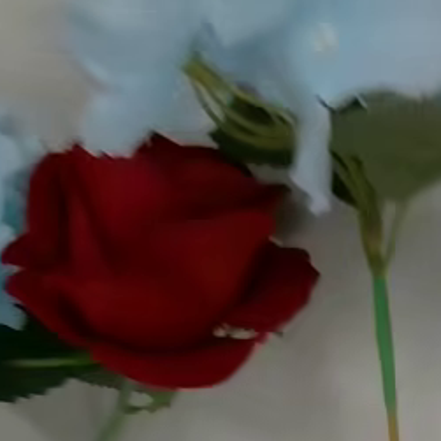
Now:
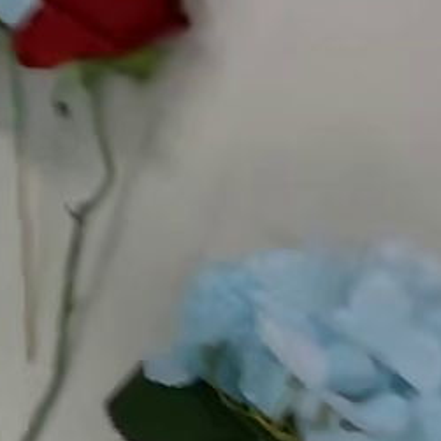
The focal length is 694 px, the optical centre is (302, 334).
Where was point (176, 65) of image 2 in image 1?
out of view
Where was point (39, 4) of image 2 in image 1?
out of view
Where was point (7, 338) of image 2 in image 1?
out of view
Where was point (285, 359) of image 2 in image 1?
out of view
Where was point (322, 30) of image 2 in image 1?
out of view
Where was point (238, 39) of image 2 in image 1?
out of view
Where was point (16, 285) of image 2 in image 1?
out of view
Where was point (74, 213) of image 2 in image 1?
out of view
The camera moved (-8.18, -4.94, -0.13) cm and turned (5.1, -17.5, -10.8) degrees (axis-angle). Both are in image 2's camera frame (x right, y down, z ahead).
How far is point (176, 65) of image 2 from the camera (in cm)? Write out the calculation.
Same point in image 1: out of view, so can't triangulate
Depth by eye ≈ 36.2 cm
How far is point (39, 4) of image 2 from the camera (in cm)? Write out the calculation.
Same point in image 1: out of view, so can't triangulate
Depth by eye ≈ 31.6 cm
